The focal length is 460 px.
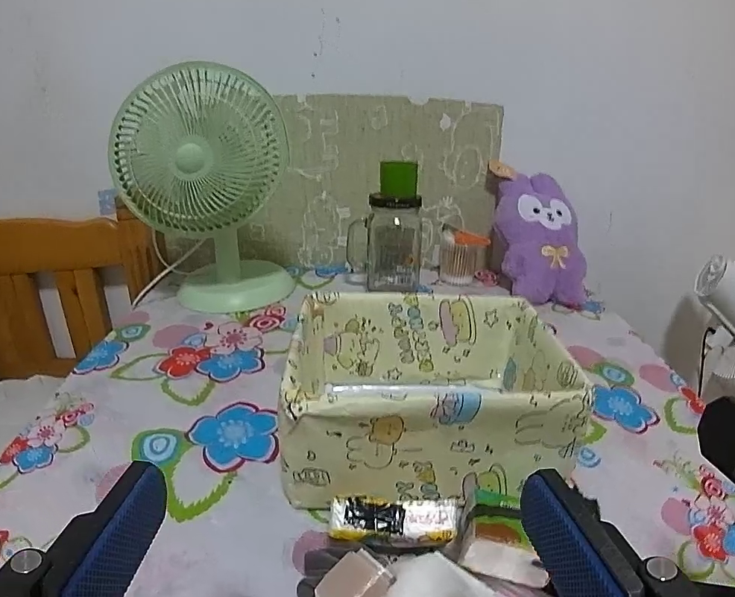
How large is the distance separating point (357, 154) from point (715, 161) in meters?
0.725

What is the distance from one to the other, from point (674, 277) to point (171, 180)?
913 millimetres

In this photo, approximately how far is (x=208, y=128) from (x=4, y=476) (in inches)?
15.89

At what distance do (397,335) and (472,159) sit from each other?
1.418ft

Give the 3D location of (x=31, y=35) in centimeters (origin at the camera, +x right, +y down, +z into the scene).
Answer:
(-58.8, -49.7, 55.9)

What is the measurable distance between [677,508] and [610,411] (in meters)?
0.133

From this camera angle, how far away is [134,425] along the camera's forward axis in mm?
356

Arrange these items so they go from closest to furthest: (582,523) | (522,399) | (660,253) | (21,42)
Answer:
(582,523) < (522,399) < (21,42) < (660,253)

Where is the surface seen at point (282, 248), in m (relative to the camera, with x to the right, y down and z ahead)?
(-0.139, -0.084, 0.750)

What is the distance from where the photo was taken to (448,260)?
0.693 m

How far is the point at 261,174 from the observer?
0.505m

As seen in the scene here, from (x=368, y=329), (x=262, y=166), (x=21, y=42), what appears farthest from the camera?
(x=21, y=42)

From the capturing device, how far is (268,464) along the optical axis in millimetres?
327

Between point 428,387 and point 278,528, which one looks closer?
point 278,528

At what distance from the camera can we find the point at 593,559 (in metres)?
0.070

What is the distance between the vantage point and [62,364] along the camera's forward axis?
2.559ft

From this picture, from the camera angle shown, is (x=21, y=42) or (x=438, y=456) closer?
(x=438, y=456)

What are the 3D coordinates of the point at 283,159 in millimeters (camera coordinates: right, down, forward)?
(-95, -163, 511)

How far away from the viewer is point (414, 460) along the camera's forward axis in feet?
0.875

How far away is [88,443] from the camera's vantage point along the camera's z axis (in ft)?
1.075

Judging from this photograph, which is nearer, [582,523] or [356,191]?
[582,523]

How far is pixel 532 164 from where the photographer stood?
0.711 m

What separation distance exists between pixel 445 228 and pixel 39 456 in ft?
2.141
